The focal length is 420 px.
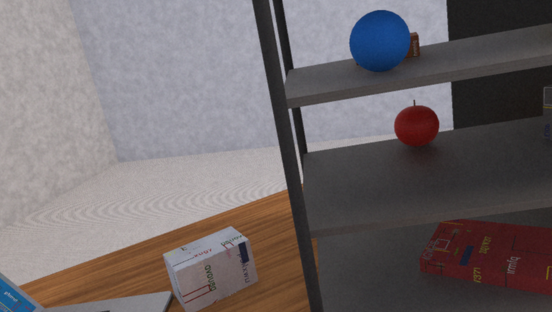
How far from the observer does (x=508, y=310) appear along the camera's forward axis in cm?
48.8

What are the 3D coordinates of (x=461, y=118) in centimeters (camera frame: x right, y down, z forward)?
(54.2, -11.0, 121.5)

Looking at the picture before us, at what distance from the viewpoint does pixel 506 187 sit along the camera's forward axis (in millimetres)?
468

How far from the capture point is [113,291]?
2.344 ft

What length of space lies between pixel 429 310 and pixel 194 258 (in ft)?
1.082

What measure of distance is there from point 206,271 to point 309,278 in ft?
0.675

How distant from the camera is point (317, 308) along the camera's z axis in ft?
1.567

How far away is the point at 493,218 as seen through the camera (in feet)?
2.271

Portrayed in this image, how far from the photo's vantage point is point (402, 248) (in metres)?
0.658

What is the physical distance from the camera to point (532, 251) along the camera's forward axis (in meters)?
0.552

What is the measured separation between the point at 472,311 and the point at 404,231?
216mm

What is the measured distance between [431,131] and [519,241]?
196 mm

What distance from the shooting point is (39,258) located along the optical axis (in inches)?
97.22

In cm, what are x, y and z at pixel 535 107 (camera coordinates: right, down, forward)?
(63.0, -11.9, 100.4)

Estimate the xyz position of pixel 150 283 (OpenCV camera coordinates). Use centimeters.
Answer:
(-21.4, 21.9, 71.6)

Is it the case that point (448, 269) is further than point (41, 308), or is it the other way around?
point (41, 308)

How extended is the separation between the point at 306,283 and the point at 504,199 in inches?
9.25

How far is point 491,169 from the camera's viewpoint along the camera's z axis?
0.522 m

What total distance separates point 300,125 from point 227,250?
244 millimetres
